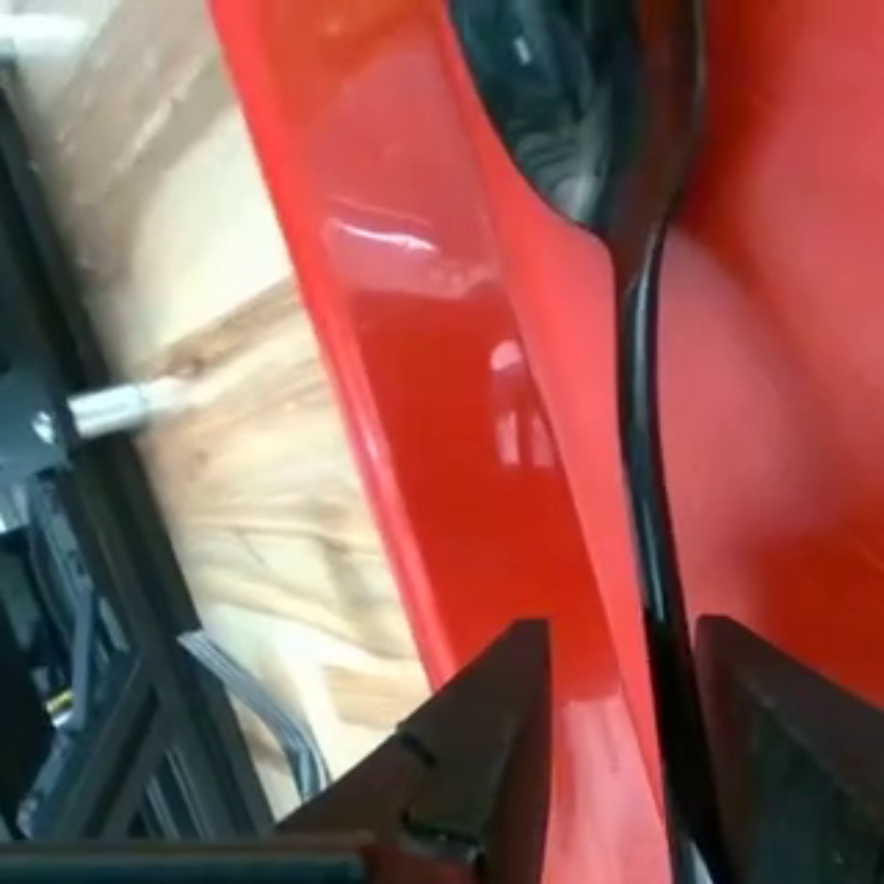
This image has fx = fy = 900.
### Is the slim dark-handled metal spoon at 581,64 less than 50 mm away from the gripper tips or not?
Nope

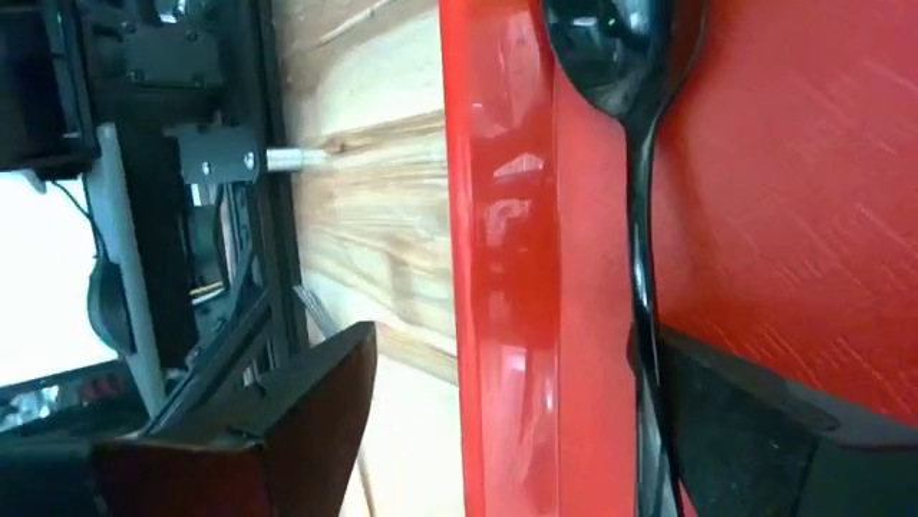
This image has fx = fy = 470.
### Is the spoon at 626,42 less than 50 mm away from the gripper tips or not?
Nope

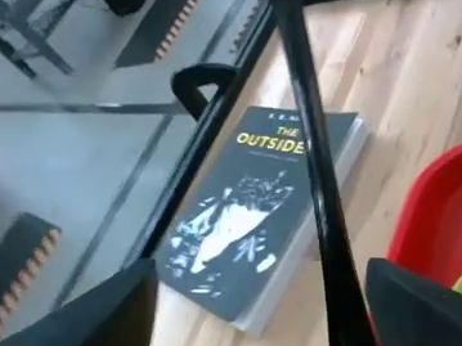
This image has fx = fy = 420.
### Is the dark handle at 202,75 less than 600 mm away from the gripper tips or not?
Yep

